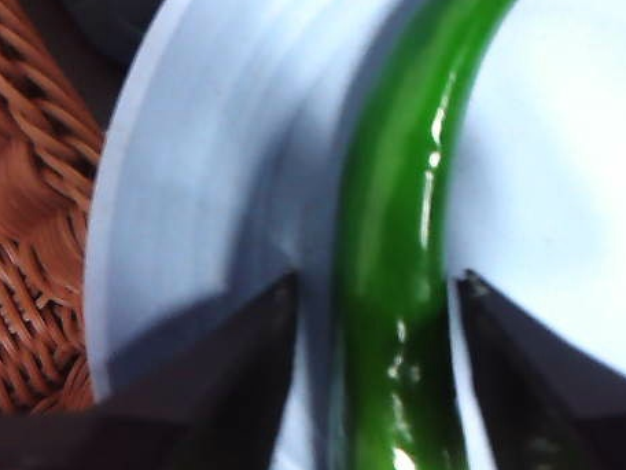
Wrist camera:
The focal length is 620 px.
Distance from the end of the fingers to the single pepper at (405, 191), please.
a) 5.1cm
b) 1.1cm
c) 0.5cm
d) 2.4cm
d
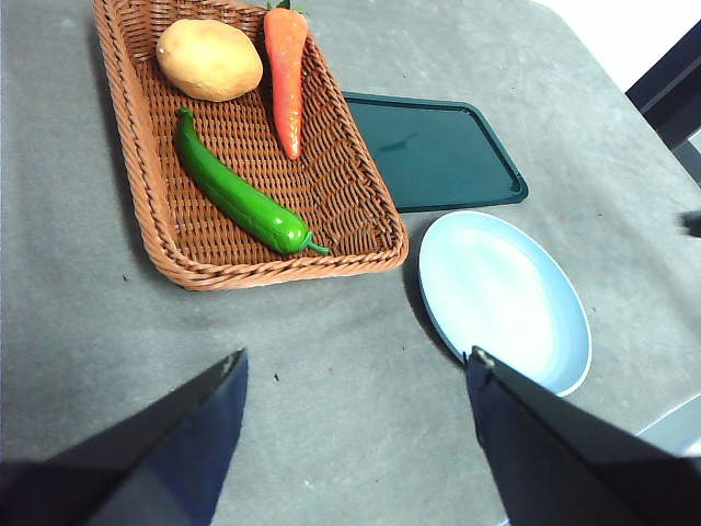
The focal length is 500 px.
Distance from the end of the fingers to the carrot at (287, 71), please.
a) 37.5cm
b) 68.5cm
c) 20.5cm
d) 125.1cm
a
